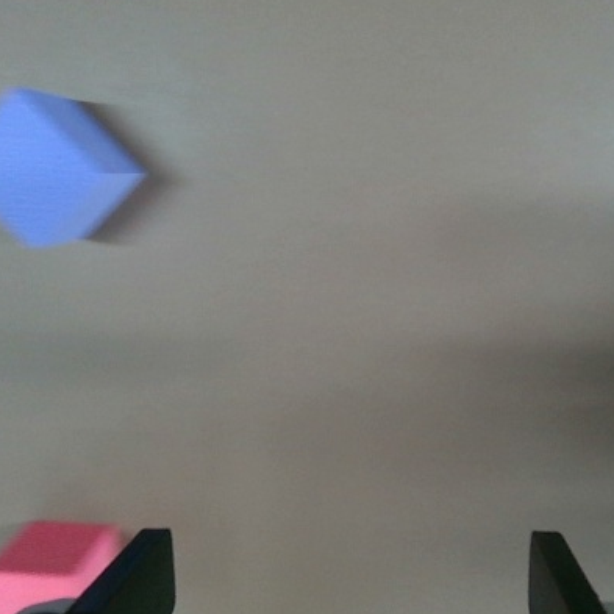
Question: Were the purple cube seen at x=42, y=166 moved across to the gripper's other side, would it appear right of the gripper in the image?
Answer: Yes

Question: Measuring the gap starting at the purple cube seen at x=42, y=166 and ending at the gripper, which direction would the ruler point, from the camera's view, right or left?
Answer: Right

